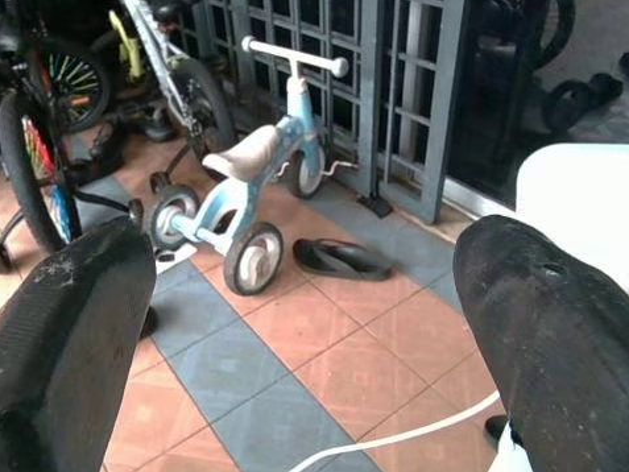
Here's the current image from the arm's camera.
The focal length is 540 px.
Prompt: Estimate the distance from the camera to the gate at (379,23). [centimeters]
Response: 111.3 cm.

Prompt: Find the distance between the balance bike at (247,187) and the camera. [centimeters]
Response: 116.6 cm.

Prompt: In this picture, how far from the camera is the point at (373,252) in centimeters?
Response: 123.1 cm.

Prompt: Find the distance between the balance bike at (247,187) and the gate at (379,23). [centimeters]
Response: 45.3 cm.

